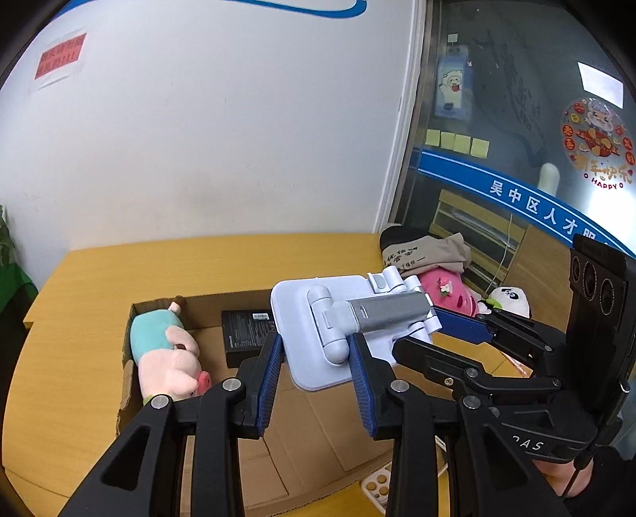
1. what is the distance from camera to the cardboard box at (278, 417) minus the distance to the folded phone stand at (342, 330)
Depth difference is 19.0 centimetres.
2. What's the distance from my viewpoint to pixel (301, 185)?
It's roughly 85.4 centimetres from the lens.
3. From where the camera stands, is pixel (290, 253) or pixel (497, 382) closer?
Pixel (497, 382), it seems.
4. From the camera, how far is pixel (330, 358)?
Somewhere near 11.4 centimetres.
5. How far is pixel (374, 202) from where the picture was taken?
The camera is 103.6 centimetres from pixel (374, 202).
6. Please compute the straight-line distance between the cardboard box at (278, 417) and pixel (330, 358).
Around 26.4 centimetres.
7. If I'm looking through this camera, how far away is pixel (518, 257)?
I'd say 62.3 centimetres.
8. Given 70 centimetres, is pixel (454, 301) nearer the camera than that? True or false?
True.
